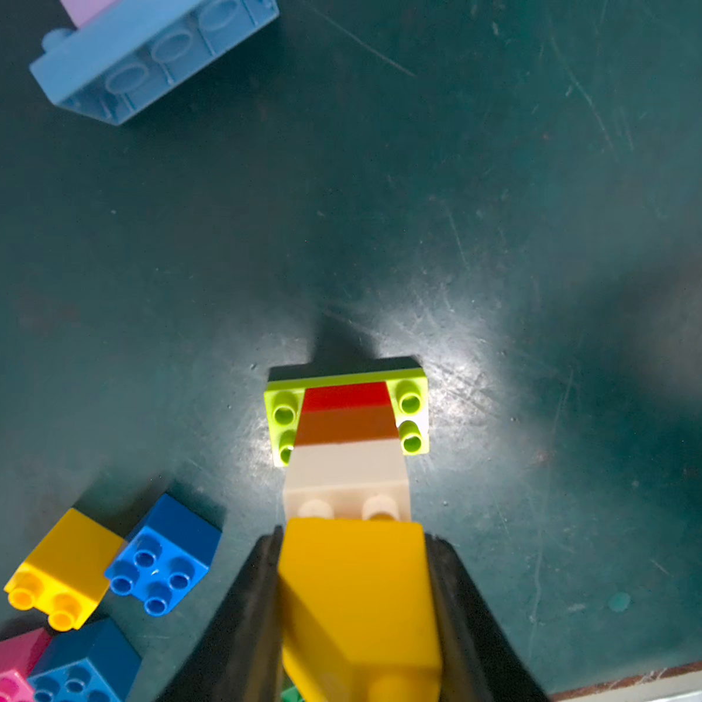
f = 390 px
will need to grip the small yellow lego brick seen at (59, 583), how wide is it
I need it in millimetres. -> Approx. 31 mm.
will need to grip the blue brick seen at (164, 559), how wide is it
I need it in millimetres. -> Approx. 33 mm.
